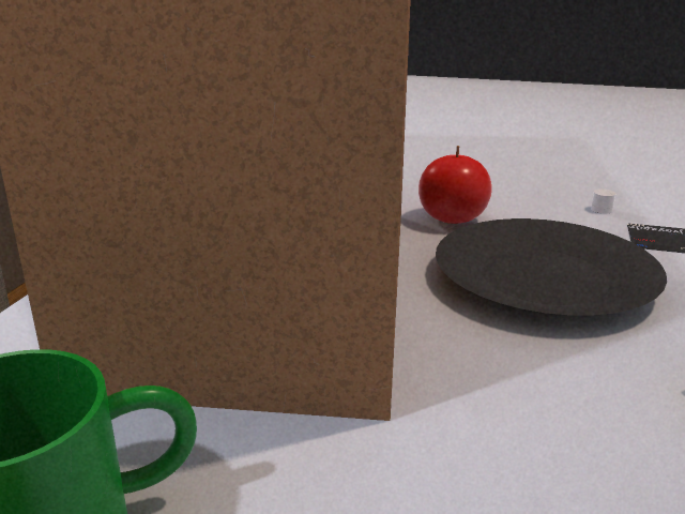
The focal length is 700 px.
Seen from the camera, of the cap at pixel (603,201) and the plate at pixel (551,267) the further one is the cap.
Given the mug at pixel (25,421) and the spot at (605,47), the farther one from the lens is the spot at (605,47).
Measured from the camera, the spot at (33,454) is 0.250 meters away.
